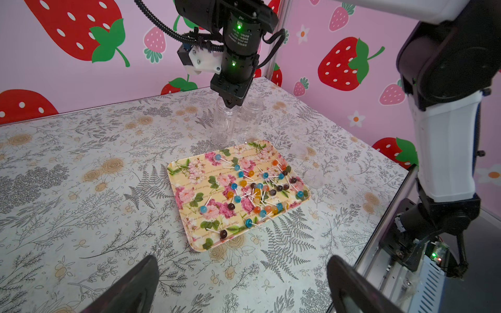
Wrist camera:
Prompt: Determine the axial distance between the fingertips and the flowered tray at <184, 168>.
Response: 11.8 in forward.

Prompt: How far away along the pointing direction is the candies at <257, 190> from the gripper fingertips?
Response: Estimated 10.4 in.

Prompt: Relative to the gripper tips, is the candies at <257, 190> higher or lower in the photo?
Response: In the photo, the candies at <257, 190> appears higher than the gripper tips.

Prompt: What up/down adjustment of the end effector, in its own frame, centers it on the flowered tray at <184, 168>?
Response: Move 4.4 in down.

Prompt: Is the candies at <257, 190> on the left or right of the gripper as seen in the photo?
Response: That's right.

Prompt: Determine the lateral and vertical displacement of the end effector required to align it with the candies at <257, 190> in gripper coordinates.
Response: It's 1.1 in right and 5.7 in down in the gripper's frame.

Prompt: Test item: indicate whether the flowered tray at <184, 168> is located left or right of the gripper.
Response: Left.

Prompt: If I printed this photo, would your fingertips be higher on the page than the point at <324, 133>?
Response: No.

